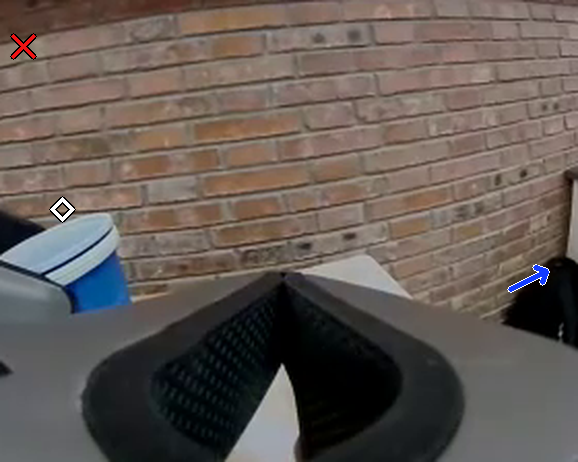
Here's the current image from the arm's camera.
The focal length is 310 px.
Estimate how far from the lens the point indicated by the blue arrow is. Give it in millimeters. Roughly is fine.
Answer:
Looks like 888 millimetres.
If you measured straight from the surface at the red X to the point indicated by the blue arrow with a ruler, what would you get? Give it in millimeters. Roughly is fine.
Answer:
That's roughly 1575 millimetres.
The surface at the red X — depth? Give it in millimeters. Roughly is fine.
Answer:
The camera is 481 millimetres from the surface at the red X.
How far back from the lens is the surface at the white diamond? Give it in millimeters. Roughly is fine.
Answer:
637 millimetres or so.
